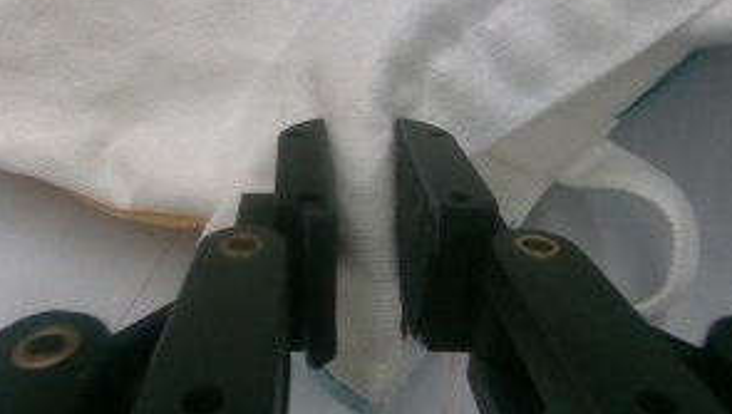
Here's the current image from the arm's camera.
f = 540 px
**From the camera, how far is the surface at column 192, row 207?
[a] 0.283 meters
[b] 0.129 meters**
b

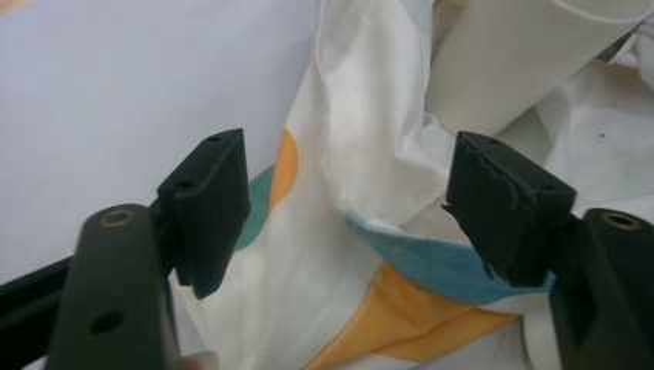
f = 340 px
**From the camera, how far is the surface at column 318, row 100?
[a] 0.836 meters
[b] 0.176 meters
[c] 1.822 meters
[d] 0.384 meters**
b

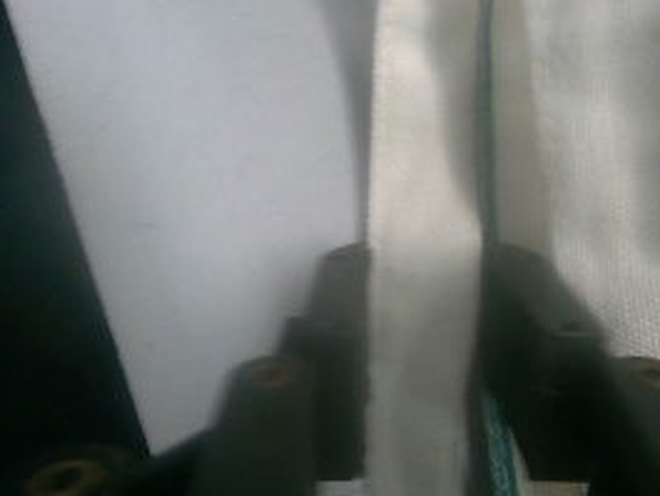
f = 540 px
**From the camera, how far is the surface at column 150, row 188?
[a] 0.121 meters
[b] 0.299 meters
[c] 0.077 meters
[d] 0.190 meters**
a

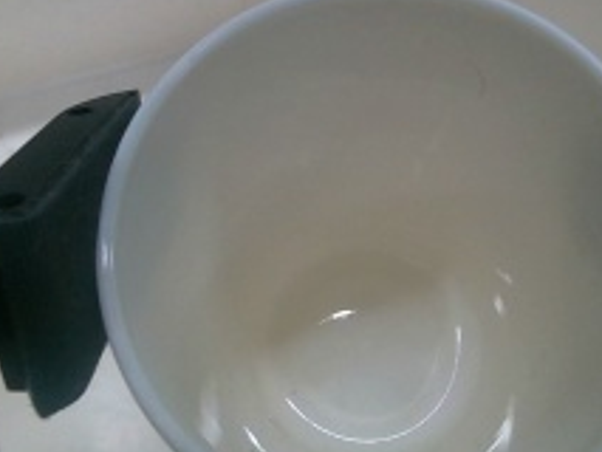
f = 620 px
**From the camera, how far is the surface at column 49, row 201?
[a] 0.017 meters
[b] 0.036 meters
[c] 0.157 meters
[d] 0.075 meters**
d

